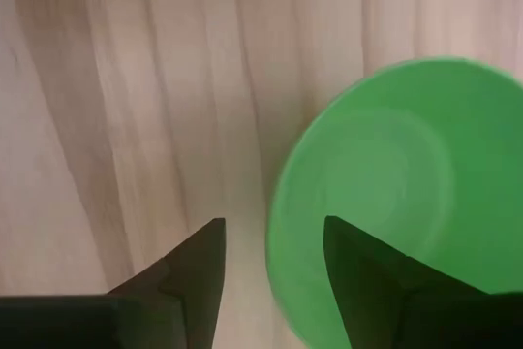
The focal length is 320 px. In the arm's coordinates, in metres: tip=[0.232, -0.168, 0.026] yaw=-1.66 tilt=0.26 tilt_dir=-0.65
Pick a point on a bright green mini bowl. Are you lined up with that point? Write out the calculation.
Bright green mini bowl: at (415, 184)
Where the gripper would land: (259, 205)
Offset right in the image ≈ 0.078 m
Offset up in the image ≈ 0.009 m
Image right, in the arm's axes = (cos(yaw), sin(yaw)) = (cos(-1.66), sin(-1.66)) = (-0.089, -0.996)
Image up, in the arm's axes = (-sin(yaw), cos(yaw)) = (0.996, -0.089)
Move = offset right × image right + offset up × image up = 0.078 × (-0.089, -0.996) + 0.009 × (0.996, -0.089) = (0.002, -0.078) m
Target = tip + move = (0.232, -0.168) + (0.002, -0.078) = (0.234, -0.246) m
Length of the move = √(0.002² + (-0.078)²) = 0.078 m
Lined up (within 0.02 m)? 0.078 ≥ 0.02, so no
